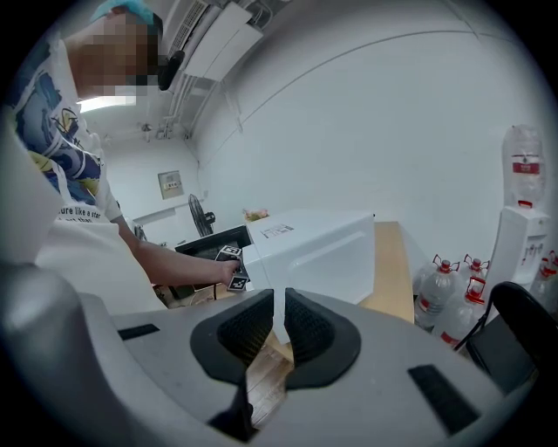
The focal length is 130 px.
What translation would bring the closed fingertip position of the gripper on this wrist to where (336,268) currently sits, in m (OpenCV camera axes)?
(0.123, 0.041, 0.142)

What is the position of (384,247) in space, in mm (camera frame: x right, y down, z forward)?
(502, 119, 526)

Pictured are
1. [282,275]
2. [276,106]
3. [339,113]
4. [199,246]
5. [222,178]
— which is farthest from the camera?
[222,178]

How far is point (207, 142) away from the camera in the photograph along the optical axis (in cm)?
203.8

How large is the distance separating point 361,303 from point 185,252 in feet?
2.285

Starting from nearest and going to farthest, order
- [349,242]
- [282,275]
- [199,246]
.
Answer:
[282,275], [349,242], [199,246]

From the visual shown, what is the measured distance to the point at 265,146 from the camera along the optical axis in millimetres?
1283

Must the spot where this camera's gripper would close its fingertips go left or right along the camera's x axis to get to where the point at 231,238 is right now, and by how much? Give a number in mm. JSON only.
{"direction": "left", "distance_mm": 214}

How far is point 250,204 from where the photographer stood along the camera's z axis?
172.8 cm

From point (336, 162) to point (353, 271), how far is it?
89.8 centimetres

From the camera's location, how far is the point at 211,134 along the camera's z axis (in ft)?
6.217

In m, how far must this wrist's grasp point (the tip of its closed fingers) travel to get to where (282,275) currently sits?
0.113

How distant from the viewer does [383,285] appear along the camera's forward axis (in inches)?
13.14

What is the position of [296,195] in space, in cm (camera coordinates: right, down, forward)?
(16.4, -25.2, 123.7)

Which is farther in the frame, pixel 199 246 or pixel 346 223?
pixel 199 246

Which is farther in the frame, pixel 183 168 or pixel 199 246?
pixel 183 168

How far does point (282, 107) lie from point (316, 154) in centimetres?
59.2

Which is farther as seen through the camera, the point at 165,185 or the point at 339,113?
the point at 165,185

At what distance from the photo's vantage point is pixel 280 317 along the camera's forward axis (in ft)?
0.743

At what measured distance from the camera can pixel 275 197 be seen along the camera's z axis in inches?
55.57

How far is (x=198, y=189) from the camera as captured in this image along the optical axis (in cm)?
263.2

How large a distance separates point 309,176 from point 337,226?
953 millimetres

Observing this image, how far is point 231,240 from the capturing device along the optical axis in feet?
1.915

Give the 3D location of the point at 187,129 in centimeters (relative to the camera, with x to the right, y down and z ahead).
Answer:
(-198.2, -200.5, 215.7)

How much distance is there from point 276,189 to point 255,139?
65.1 cm

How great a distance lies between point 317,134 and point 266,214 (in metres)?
0.772

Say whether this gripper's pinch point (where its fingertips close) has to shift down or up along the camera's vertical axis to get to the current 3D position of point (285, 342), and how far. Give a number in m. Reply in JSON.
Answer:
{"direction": "down", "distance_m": 0.226}
